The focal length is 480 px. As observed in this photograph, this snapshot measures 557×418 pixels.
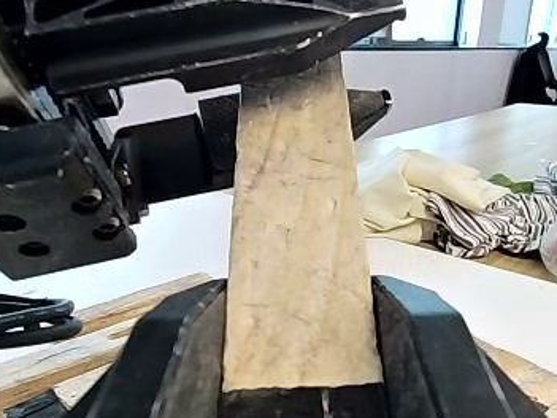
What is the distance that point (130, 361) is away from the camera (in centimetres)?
6.7

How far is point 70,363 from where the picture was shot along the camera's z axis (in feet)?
0.97

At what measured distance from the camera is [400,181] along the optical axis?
1.799ft

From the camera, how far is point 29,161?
10.0 centimetres

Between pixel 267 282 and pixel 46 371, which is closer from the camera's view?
pixel 267 282

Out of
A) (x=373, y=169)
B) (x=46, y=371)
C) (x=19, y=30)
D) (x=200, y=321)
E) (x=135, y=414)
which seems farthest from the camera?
(x=373, y=169)

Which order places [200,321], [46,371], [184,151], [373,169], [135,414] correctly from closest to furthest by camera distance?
[135,414]
[200,321]
[184,151]
[46,371]
[373,169]

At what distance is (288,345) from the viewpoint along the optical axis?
3.45 inches

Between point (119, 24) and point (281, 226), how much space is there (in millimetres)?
51

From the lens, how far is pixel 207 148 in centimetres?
16.7

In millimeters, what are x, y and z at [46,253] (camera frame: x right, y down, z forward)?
(-57, 11, 120)

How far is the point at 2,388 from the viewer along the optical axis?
0.896 ft

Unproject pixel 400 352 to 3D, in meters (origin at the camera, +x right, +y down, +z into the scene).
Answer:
(0.019, 0.022, 0.073)

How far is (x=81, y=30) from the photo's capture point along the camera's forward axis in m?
0.10

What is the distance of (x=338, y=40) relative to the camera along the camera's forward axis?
0.12m

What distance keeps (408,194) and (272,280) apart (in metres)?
0.47

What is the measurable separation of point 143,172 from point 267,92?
0.183 feet

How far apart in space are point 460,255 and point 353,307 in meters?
0.47

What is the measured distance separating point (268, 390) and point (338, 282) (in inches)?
1.05

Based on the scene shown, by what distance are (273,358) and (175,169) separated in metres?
0.10

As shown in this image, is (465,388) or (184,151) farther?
(184,151)

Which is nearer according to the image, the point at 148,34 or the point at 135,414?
the point at 135,414

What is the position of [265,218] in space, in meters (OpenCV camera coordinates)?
(-0.003, 0.002, 0.109)
